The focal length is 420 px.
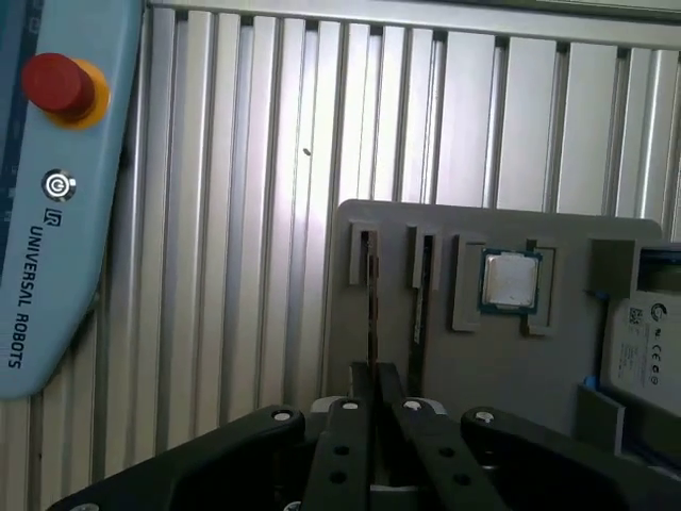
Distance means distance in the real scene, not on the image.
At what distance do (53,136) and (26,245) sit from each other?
0.061 m

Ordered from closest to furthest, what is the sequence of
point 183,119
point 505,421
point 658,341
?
point 505,421 < point 658,341 < point 183,119

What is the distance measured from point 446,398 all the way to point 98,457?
226 mm

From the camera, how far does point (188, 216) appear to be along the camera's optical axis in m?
0.260

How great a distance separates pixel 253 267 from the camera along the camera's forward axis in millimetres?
263

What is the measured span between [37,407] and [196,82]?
0.748 feet

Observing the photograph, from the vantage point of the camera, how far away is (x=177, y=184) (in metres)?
0.259

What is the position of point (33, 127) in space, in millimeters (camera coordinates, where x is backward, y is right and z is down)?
(-222, -164, -71)

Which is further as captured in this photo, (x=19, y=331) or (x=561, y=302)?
(x=561, y=302)

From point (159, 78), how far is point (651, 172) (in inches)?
12.47

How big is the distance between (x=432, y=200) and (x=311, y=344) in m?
0.118

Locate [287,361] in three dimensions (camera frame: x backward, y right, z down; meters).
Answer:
(-0.267, -0.034, 0.064)

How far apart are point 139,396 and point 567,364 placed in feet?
0.893

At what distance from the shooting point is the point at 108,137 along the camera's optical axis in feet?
0.740

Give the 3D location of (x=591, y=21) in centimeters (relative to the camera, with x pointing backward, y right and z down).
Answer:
(-26.1, 15.7, -15.0)

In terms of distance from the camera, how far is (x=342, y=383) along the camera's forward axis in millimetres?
261

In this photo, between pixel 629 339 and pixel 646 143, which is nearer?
pixel 629 339

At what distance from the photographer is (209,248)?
0.261 meters

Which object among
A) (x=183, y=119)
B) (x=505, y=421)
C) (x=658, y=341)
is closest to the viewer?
(x=505, y=421)

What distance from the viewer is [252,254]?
0.262 meters

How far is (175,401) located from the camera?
0.266m

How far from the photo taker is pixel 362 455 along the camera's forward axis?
0.091m

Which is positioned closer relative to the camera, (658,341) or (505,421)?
(505,421)
